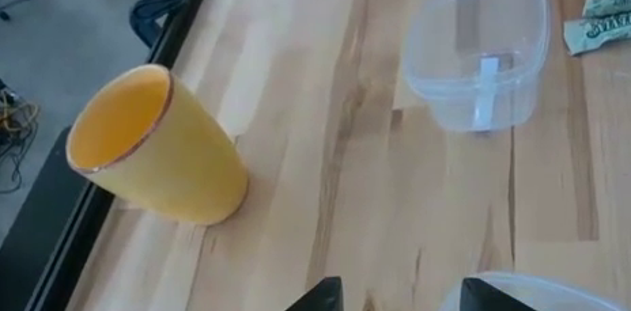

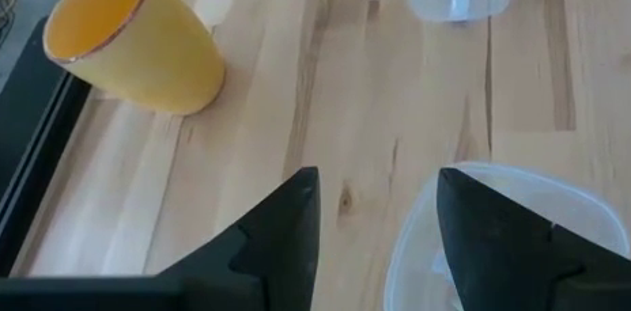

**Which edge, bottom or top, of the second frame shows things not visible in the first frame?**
bottom

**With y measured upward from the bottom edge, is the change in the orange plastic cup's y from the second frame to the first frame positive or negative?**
negative

